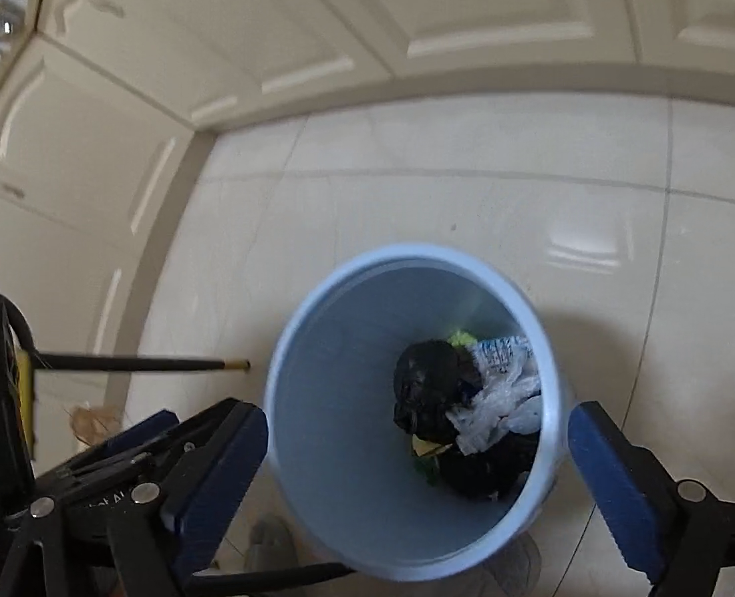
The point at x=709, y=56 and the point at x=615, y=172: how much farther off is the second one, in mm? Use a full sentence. The offset in depth of the point at x=615, y=172 relative to the point at x=709, y=56 is 168 millimetres.
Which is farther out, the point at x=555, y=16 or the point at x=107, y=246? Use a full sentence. Comparing how far the point at x=555, y=16 and the point at x=107, y=246 are from the camera, the farther is the point at x=107, y=246.
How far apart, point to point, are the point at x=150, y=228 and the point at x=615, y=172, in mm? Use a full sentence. The point at x=615, y=172 lies at a distance from the point at x=150, y=228 of about 1228 millimetres.
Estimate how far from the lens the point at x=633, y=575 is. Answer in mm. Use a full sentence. In this image, the depth of the point at x=633, y=575 is roughly 333 millimetres.
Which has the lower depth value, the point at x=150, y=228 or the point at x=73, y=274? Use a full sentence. Looking at the point at x=150, y=228 and the point at x=73, y=274, the camera sits closer to the point at x=73, y=274.
